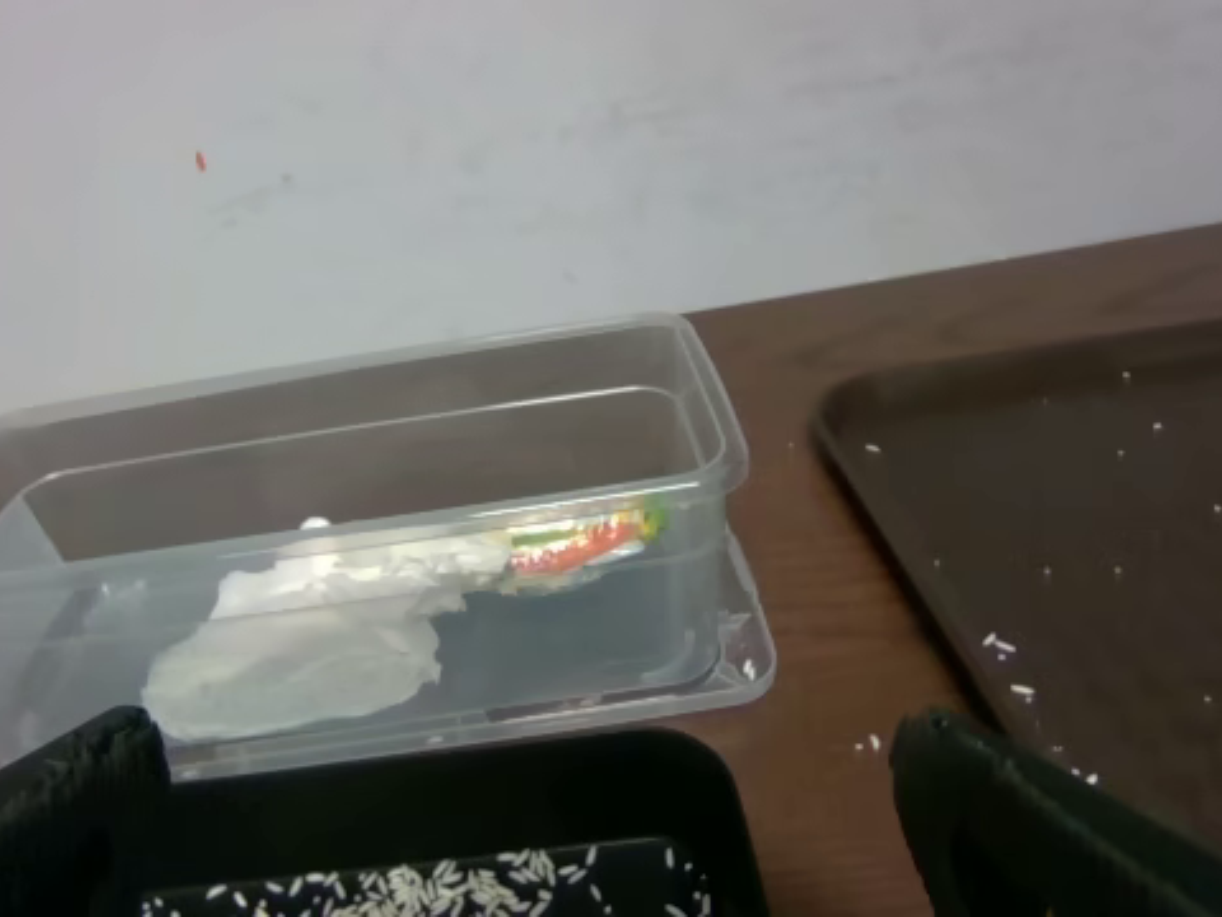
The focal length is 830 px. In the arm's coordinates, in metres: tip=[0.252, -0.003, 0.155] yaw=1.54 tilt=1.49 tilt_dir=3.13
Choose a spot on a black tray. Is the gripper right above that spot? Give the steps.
Black tray: pixel (1090, 480)
Spot straight below the gripper: below the image
Error right in the image ~ 0.232 m
Error up in the image ~ 0.250 m
Image right, in the arm's axes = (cos(yaw), sin(yaw)) = (cos(1.54), sin(1.54)) = (0.031, 1.000)
Image up, in the arm's axes = (-sin(yaw), cos(yaw)) = (-1.000, 0.031)
Move = error right * image right + error up * image up = 0.232 * (0.031, 1.000) + 0.250 * (-1.000, 0.031) = (-0.243, 0.240) m
Goal = tip + move = (0.252, -0.003) + (-0.243, 0.240) = (0.009, 0.237) m
Distance to move = sqrt((-0.243)**2 + 0.240**2) = 0.342 m
Lined up (within 0.02 m)? 0.342 >= 0.02, so no
